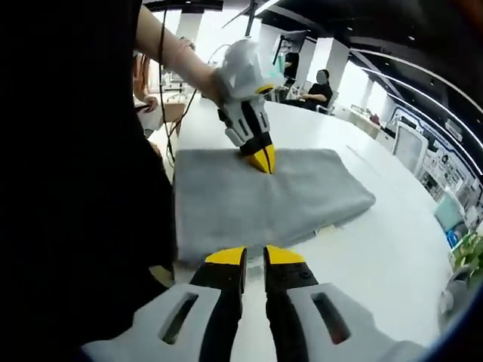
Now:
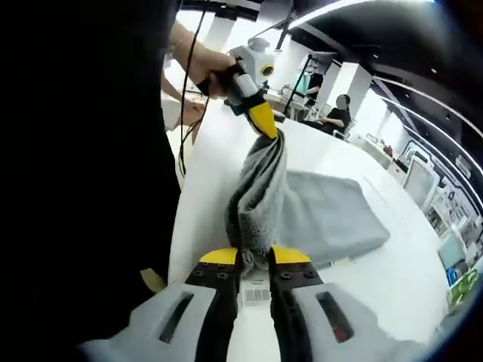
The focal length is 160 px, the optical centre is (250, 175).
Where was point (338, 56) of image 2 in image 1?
[312, 32]
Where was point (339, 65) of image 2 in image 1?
[314, 41]
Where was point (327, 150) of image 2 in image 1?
[310, 125]
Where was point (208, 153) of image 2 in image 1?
[192, 147]
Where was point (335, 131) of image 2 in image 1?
[318, 106]
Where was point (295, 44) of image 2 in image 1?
[266, 26]
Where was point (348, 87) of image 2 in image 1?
[326, 62]
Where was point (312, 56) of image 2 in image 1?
[284, 36]
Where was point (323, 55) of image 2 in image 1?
[295, 34]
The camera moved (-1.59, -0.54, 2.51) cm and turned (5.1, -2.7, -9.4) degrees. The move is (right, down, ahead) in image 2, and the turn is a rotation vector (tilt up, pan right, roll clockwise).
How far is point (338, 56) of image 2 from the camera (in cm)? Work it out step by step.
In image 1: (312, 32)
Lens distortion: too large to triangulate
Depth ~ 307.8 cm
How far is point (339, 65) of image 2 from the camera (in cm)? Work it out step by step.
In image 1: (314, 41)
Lens distortion: too large to triangulate
Depth ~ 339.2 cm
